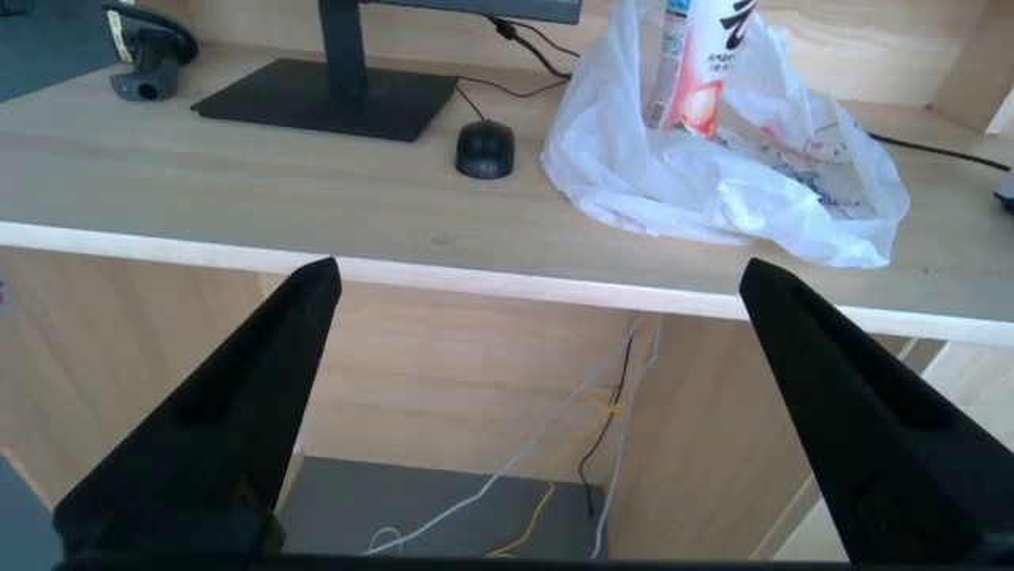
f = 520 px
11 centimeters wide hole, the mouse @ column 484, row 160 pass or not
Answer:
Yes.
